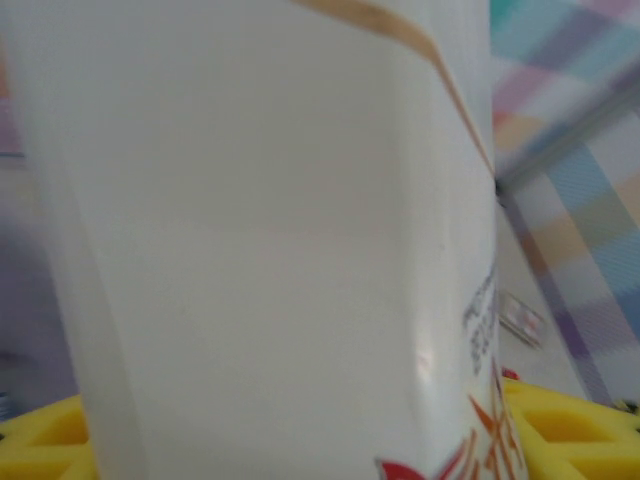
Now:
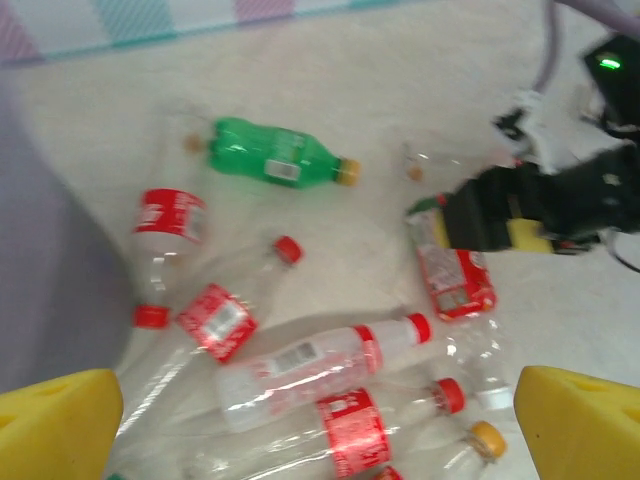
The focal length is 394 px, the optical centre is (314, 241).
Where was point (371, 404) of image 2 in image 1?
out of view
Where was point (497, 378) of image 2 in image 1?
out of view
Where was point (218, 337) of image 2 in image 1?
out of view
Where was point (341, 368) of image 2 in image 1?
out of view
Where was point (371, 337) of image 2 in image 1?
out of view
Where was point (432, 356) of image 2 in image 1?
out of view
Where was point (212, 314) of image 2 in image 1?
out of view
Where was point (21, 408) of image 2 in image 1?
on the gripper
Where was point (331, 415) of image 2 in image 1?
out of view
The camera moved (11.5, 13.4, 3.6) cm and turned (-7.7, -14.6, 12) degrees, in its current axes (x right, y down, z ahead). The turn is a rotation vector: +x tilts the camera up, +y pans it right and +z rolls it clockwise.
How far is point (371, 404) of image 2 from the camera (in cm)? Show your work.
Same point in image 1: out of view, so can't triangulate
Depth: about 32.0 cm
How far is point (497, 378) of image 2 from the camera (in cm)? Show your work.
Same point in image 1: out of view, so can't triangulate
Depth: about 39.1 cm
